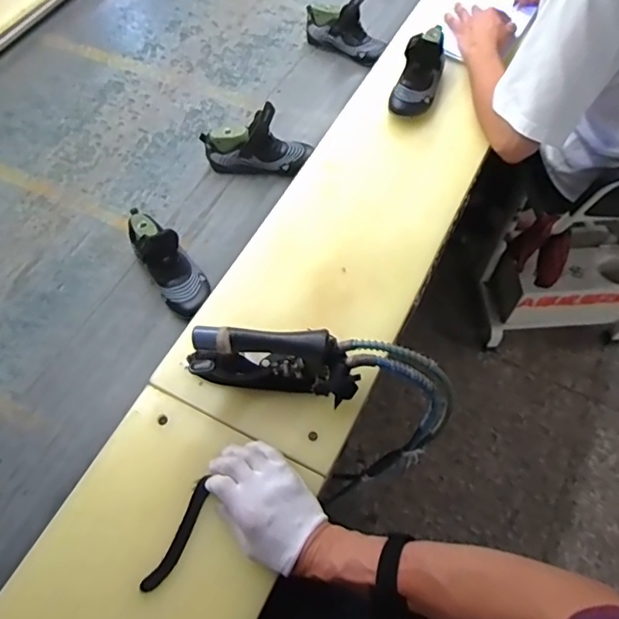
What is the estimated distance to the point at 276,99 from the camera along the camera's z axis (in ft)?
3.361

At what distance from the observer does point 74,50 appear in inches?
43.79

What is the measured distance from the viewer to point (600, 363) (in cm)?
147.4

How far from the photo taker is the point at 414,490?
1339mm

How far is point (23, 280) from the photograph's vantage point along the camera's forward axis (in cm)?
83.0

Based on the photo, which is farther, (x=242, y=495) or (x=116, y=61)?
(x=116, y=61)

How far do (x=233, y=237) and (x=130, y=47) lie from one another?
22.67 inches

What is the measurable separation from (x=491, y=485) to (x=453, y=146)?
0.888 meters

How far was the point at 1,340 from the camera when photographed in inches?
30.84

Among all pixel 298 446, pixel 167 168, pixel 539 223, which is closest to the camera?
pixel 298 446

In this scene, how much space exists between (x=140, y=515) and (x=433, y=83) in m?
0.840

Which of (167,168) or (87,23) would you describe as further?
(87,23)

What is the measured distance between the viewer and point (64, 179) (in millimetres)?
929

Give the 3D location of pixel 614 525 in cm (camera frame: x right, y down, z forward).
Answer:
(76.2, 54.1, 129.0)

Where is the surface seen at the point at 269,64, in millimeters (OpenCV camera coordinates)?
(-84, -516, 1088)

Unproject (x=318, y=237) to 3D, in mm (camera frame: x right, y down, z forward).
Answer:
(15, -113, 805)

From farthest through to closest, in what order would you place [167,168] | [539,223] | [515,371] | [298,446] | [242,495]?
[515,371], [539,223], [167,168], [298,446], [242,495]

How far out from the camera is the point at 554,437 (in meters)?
1.388

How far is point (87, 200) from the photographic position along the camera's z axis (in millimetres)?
904

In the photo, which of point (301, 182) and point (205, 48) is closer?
point (301, 182)

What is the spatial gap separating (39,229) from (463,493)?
1.141 m

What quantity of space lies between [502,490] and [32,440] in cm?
111.1

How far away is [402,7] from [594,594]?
1.241 m
